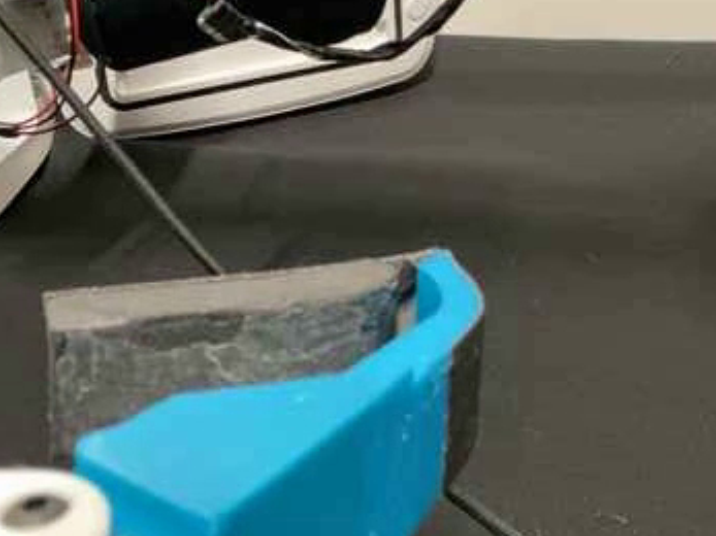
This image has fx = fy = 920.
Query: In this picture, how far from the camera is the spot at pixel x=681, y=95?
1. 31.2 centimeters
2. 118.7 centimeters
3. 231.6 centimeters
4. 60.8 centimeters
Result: 4
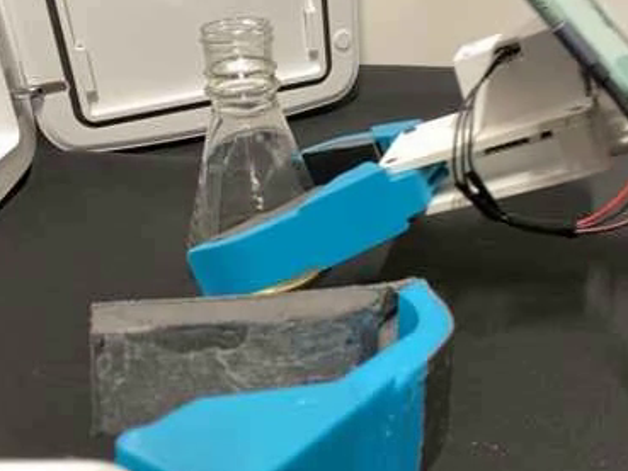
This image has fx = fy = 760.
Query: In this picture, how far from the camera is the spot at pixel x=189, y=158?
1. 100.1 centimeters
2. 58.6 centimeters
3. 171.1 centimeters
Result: 2
